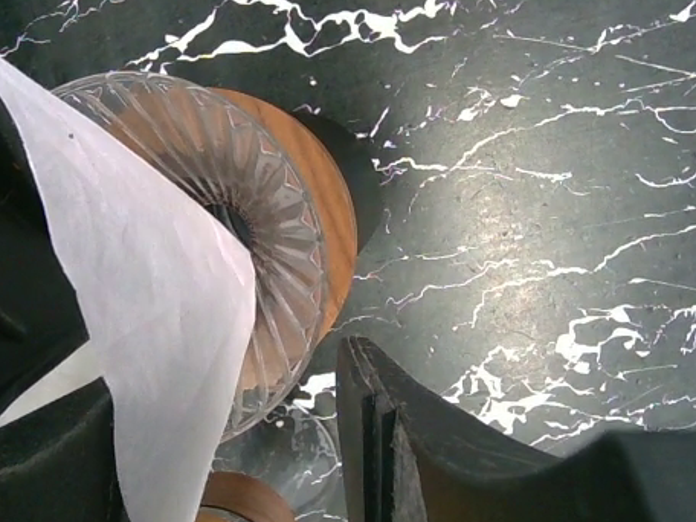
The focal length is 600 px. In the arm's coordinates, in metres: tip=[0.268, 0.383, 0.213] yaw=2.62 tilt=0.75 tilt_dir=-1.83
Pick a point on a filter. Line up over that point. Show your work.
Filter: pixel (157, 336)
Where the gripper would land: (288, 312)
Error right in the picture ≈ -0.008 m
Error up in the picture ≈ 0.013 m (as if seen from straight overhead; perspective puts the point's pixel below the landing spot)
Picture right, in the arm's axes = (cos(yaw), sin(yaw)) = (cos(2.62), sin(2.62)) = (-0.867, 0.498)
Picture up, in the arm's axes = (-sin(yaw), cos(yaw)) = (-0.498, -0.867)
Move = error right × picture right + error up × picture up = -0.008 × (-0.867, 0.498) + 0.013 × (-0.498, -0.867) = (0.000, -0.015) m
New position = tip + move = (0.268, 0.383) + (0.000, -0.015) = (0.268, 0.368) m
Length of the move = √(0.000² + (-0.015)²) = 0.015 m
Already lined up (within 0.02 m)? 0.015 < 0.02, so yes
